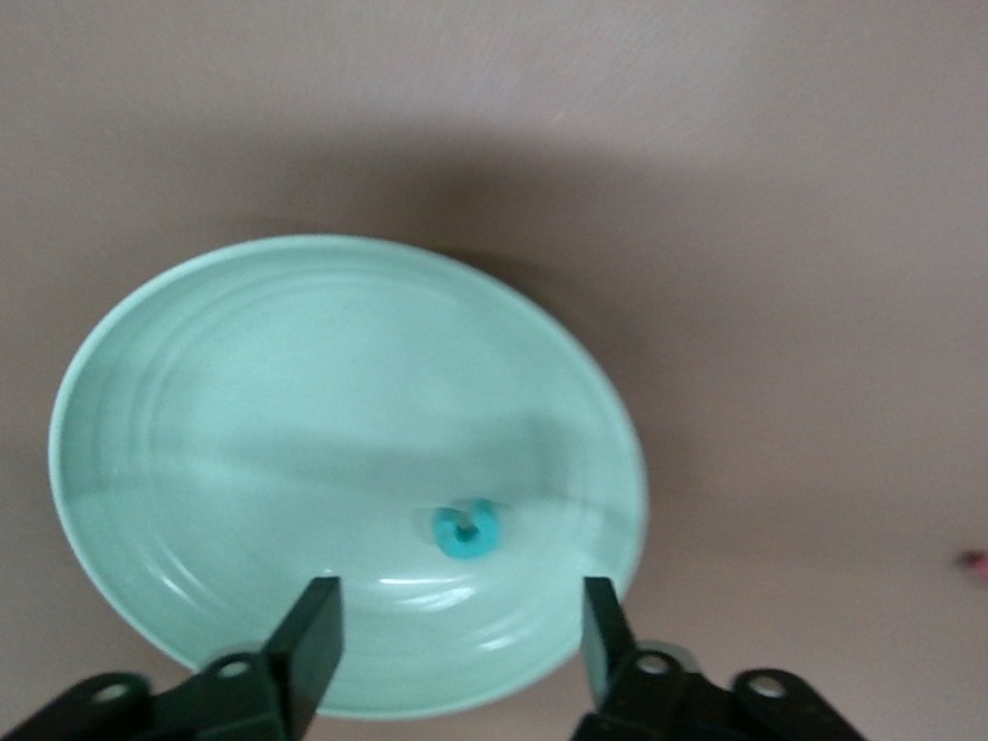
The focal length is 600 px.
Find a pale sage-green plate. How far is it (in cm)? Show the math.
Position in the image: (232, 417)
Edges: (65, 376), (633, 571)
Size in pixels = sqrt((633 - 65)^2 + (571 - 376)^2) = 601 px
Real size: about 19.5 cm
Depth = focal length * real size / size in pixels = 600 * 19.5 / 601 = 19.5 cm
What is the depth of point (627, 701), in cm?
9.9
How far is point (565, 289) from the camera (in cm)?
20.1
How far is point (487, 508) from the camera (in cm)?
23.1
